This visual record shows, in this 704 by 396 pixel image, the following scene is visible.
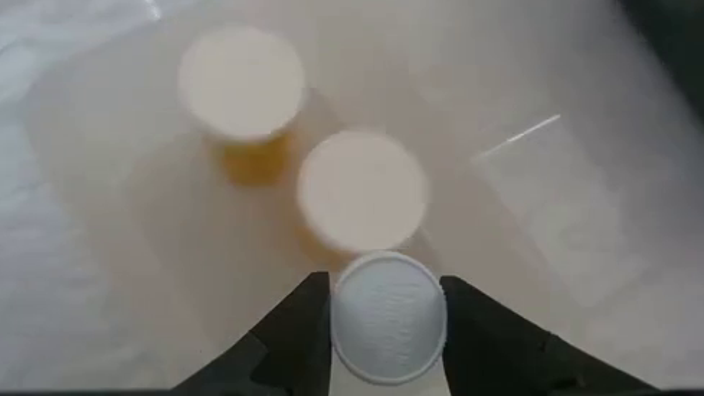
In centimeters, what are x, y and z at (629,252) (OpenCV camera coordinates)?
(15.6, 3.1, 26.3)

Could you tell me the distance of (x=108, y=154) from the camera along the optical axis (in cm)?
23.5

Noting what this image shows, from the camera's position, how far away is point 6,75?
0.239m

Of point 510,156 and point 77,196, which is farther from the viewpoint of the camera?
point 510,156

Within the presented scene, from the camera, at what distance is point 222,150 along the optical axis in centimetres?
19.2

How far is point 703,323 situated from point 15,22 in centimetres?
41.0

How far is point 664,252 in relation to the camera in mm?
265

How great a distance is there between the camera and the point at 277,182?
243mm

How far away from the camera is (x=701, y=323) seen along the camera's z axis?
257mm

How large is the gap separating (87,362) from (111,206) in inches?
2.91

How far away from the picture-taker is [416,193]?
0.185 metres

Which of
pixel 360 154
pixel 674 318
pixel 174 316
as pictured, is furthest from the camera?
pixel 674 318

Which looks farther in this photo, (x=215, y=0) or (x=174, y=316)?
(x=215, y=0)

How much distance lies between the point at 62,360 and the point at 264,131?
0.144m

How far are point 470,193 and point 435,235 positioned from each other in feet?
0.104

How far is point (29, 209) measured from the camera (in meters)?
0.222

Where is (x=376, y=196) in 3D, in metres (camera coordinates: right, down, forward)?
(0.009, 0.000, 0.182)

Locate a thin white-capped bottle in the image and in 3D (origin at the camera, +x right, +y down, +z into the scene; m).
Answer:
(386, 316), at (0.008, 0.027, 0.105)
